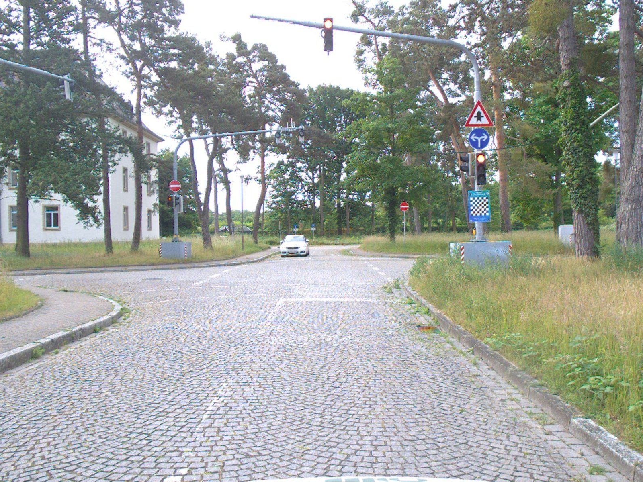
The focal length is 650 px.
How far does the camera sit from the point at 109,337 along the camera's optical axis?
421 inches

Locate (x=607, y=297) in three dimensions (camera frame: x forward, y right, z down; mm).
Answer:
(7337, 3281, 618)

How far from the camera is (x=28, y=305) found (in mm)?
13569

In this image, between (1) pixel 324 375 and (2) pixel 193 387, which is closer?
(2) pixel 193 387

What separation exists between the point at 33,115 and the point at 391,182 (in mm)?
23344

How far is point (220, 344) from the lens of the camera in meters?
8.94

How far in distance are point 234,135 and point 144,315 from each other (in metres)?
23.0

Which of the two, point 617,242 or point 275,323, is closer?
point 275,323

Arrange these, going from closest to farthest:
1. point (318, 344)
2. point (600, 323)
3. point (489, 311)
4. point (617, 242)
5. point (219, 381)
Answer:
1. point (600, 323)
2. point (219, 381)
3. point (318, 344)
4. point (489, 311)
5. point (617, 242)

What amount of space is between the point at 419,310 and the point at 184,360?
6.28 metres

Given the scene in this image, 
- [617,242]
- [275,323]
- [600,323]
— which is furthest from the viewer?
[617,242]

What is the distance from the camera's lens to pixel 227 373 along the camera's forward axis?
279 inches

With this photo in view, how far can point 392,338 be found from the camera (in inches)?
368

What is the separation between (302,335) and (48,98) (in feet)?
84.4

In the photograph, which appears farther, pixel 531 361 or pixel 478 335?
pixel 478 335

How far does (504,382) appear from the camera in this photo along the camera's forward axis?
7057 mm

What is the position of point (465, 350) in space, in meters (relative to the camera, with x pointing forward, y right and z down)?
(8.89, 1.98, 1.43)

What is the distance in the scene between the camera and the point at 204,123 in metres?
37.1

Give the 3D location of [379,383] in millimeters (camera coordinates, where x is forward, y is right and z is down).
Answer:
(6625, 600, 1391)

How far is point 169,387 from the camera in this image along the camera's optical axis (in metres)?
6.61

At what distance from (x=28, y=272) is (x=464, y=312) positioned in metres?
24.3

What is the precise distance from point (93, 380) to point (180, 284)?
13.9 metres

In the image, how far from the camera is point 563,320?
22.7 feet
